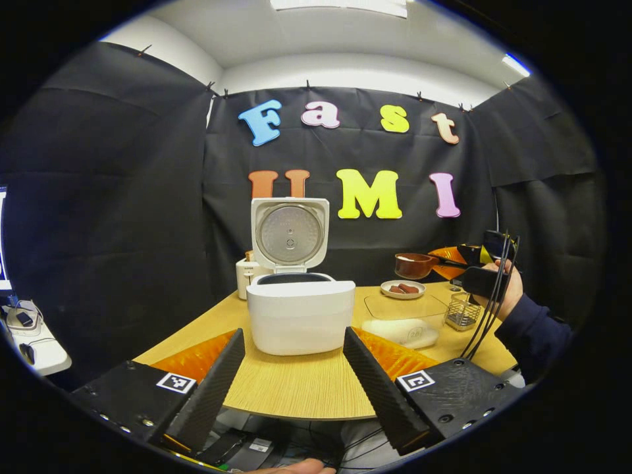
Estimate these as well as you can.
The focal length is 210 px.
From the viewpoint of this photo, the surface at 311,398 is 24 cm away.
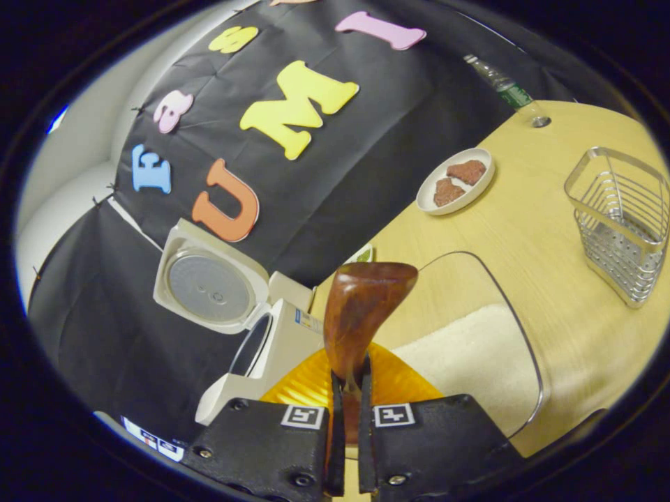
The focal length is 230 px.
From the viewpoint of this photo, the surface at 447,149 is 54 cm away.
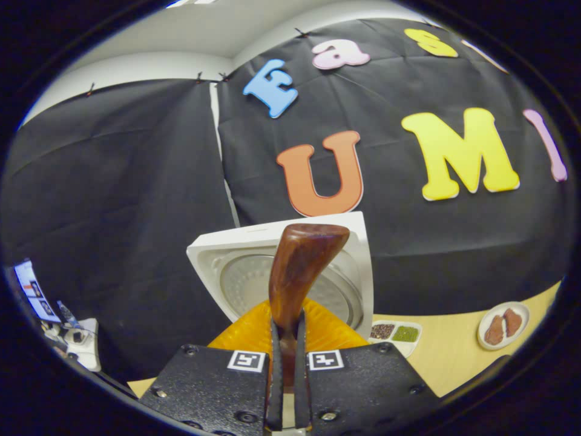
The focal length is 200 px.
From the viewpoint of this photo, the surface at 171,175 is 67 cm away.
